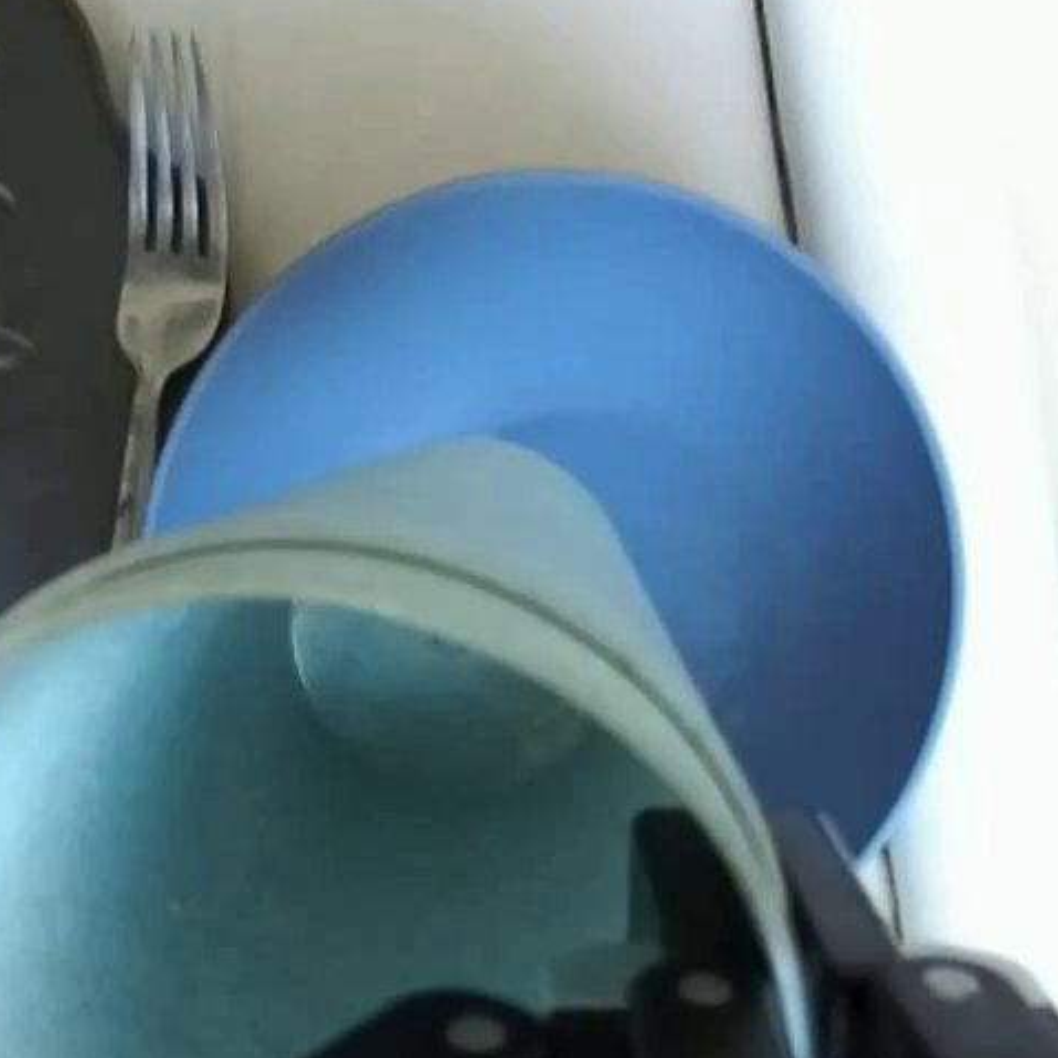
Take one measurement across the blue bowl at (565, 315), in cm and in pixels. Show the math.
True span: about 15.3 cm
Opposite edges: (266, 293), (954, 602)
Apparent span = sqrt((954 - 266)^2 + (602 - 293)^2) = 754 px
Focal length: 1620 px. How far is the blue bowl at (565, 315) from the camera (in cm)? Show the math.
Depth = focal length * true span / apparent span = 1620 * 15.3 / 754 = 32.9 cm
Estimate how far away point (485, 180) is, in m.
0.33
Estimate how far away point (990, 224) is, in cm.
35.5
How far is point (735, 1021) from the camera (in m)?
0.12
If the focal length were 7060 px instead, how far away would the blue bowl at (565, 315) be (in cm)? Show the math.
Depth = focal length * true span / apparent span = 7060 * 15.3 / 754 = 143.3 cm
